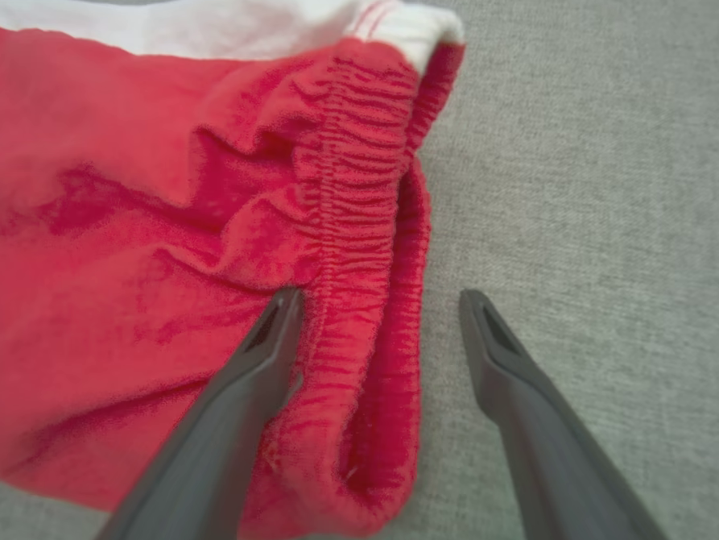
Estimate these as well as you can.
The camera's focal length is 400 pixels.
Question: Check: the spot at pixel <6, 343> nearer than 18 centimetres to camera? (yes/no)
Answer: yes

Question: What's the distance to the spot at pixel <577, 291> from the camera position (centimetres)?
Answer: 10.2 centimetres

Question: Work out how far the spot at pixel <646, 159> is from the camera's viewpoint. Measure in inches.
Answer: 4.6 inches

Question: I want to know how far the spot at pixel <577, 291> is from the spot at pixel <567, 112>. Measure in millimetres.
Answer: 66 millimetres

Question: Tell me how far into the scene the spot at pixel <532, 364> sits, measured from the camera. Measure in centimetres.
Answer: 7.8 centimetres

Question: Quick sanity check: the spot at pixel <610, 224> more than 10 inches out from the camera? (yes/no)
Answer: no

